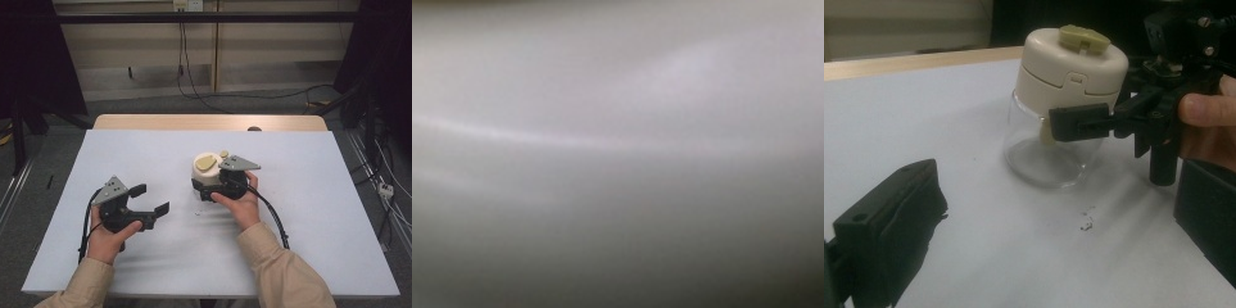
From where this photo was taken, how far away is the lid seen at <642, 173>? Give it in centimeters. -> Close to 4.0 cm.
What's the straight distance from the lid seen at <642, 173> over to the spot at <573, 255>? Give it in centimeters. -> approx 0.8 cm
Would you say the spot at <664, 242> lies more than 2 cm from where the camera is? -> Yes
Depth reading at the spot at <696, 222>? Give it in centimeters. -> It's about 4.0 cm away.
